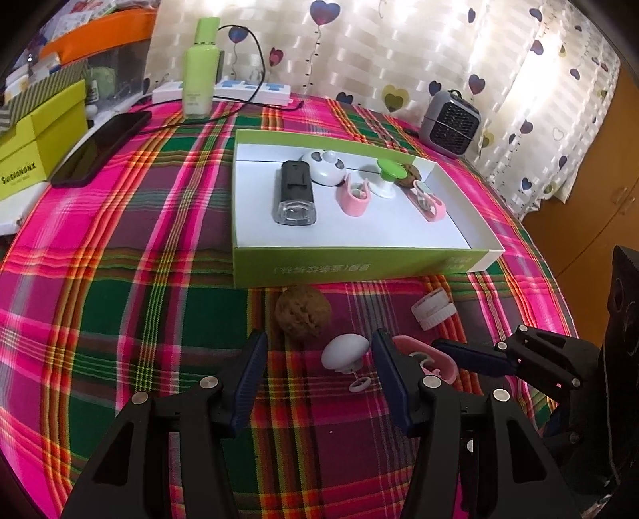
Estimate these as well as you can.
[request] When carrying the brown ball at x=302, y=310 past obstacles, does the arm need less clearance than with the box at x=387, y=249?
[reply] yes
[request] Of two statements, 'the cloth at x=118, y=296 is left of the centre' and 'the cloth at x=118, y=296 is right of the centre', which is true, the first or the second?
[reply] the first
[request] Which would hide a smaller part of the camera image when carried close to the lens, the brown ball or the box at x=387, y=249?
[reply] the brown ball
